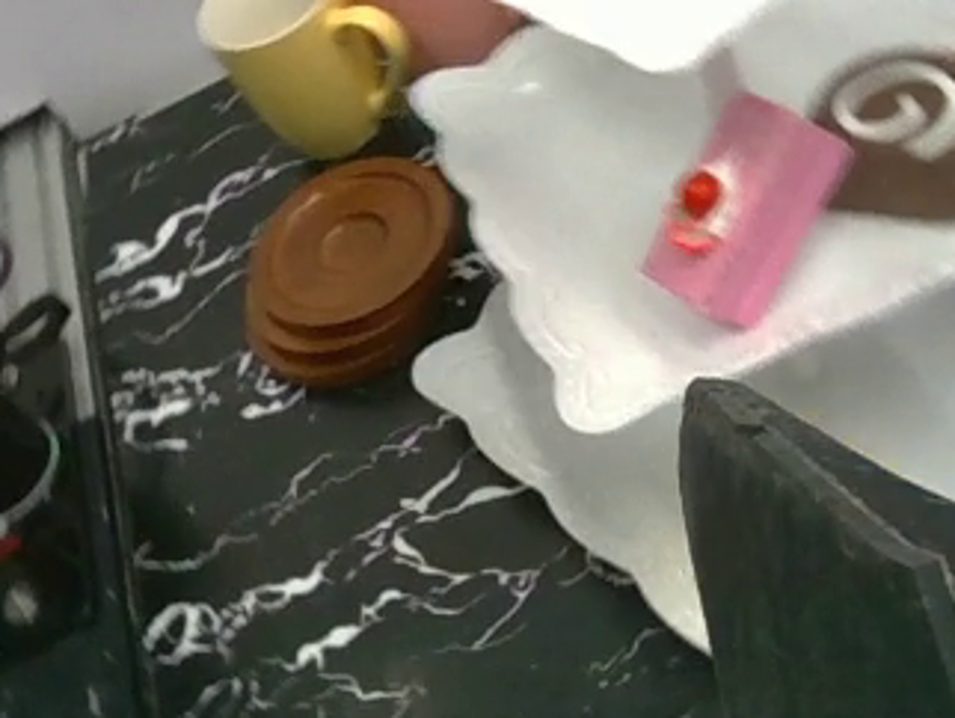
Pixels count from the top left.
Question: Would the brown swirl roll appear on the right or left if this photo were shown unmirrored?
(A) right
(B) left
Answer: A

Question: If a tool must reach the yellow cup from the side facing the brown swirl roll, is that right or left, from the camera's view?
(A) right
(B) left
Answer: A

Question: Would a camera move just long enough to touch the brown swirl roll be too short to touch the yellow cup?
(A) no
(B) yes
Answer: B

Question: In the OpenGL convention, where the camera looks down the negative z axis, which object has the more negative z value, the brown swirl roll or the yellow cup?
(A) the yellow cup
(B) the brown swirl roll
Answer: A

Question: What sign is the yellow cup's horizontal offset from centre if rightward counts as positive, negative or positive?
(A) positive
(B) negative
Answer: B

